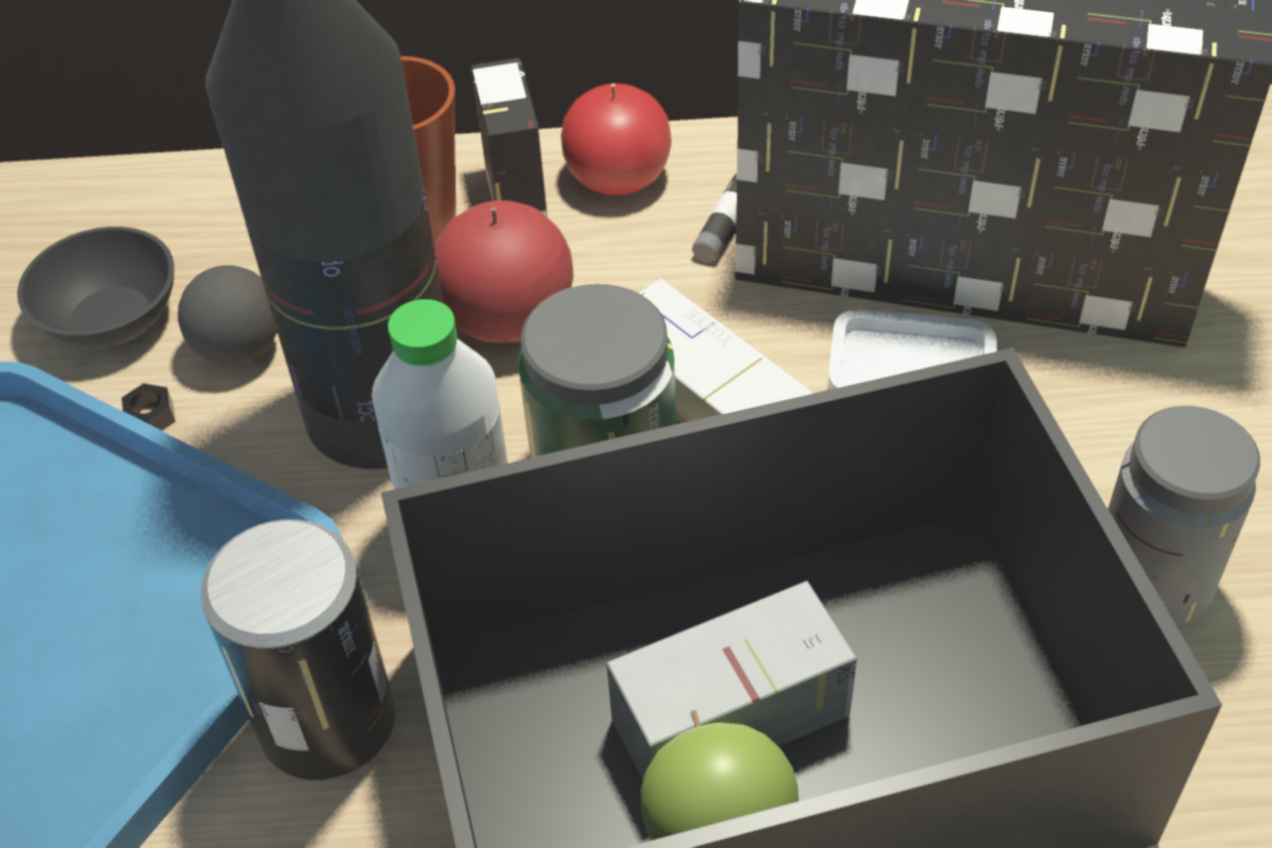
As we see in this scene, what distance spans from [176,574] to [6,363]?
17.7 centimetres

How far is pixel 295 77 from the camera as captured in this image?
69.6 cm

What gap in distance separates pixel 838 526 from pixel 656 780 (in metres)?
0.196

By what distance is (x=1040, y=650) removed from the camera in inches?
31.02

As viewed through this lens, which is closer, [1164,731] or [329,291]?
[1164,731]

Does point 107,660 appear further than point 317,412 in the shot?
No

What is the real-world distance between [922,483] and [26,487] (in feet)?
1.567

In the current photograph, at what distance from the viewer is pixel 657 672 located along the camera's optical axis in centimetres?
72.8

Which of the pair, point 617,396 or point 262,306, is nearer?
point 617,396

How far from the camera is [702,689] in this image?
0.721 meters

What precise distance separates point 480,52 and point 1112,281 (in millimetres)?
535

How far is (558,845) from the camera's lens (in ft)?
2.397

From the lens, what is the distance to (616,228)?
999mm

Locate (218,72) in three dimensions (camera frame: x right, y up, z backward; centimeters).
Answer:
(-18.4, 15.4, -71.3)

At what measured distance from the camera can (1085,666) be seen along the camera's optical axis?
743 mm

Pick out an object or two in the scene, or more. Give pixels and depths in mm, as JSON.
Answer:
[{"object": "bowl", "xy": [97, 286], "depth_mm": 974}, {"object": "box", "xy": [509, 134], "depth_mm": 937}]

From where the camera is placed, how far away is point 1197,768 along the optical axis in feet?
2.453

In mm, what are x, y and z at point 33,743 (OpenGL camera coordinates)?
(-287, -152, -774)
